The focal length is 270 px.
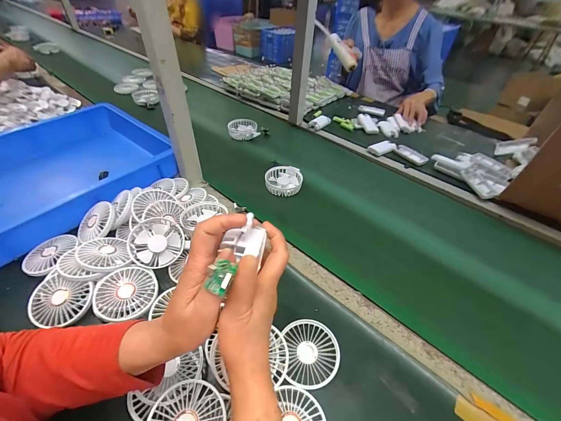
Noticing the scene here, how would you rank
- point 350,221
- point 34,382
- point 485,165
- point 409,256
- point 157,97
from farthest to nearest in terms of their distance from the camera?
point 157,97
point 485,165
point 350,221
point 409,256
point 34,382

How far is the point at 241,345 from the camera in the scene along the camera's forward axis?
236 mm

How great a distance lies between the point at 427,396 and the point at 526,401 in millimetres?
150

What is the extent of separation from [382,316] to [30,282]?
60.4cm

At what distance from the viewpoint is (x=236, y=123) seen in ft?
2.804

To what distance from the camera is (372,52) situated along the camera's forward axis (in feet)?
3.645

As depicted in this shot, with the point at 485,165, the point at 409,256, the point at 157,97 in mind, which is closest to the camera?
the point at 409,256

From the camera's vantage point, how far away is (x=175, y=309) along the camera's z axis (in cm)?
23.7

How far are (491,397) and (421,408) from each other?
3.80 inches

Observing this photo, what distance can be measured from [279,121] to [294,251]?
0.591 m

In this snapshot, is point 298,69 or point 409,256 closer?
point 409,256

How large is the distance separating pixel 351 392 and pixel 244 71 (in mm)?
1105

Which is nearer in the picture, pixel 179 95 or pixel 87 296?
pixel 87 296

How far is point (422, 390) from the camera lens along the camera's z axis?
14.04 inches

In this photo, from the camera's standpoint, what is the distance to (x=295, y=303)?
451 mm

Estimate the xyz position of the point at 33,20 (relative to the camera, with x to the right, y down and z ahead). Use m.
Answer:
(-1.675, -1.287, 1.808)

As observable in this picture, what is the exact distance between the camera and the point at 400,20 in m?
1.017

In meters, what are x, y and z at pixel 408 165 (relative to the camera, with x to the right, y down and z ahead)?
(0.360, -0.128, 0.749)

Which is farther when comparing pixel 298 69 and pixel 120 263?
pixel 298 69

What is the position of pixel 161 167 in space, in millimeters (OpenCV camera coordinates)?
(-270, -97, 605)

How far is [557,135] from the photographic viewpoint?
51.5cm

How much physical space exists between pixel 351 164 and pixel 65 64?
1.391 m

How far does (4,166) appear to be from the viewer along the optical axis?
65.9 centimetres
